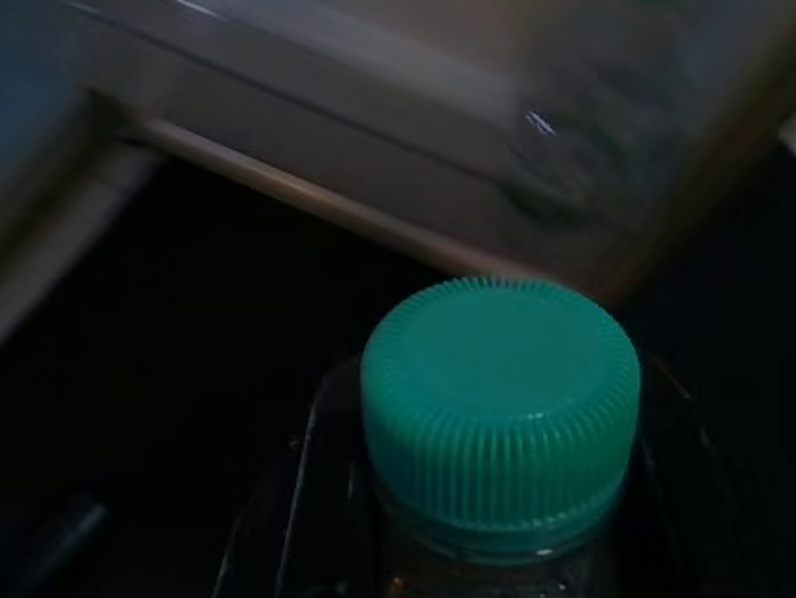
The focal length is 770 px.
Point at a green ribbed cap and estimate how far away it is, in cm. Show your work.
Position in the image: (498, 380)
Opposite edges: (500, 280), (500, 559)
Size in the image = 559 - 280 = 279 px
Actual size ≈ 2.6 cm
Distance from the camera = focal length · actual size / size in the image = 770 · 2.6 / 279 = 7.2 cm
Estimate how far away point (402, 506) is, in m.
0.072
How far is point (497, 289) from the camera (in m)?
0.078
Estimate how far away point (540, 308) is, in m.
0.076
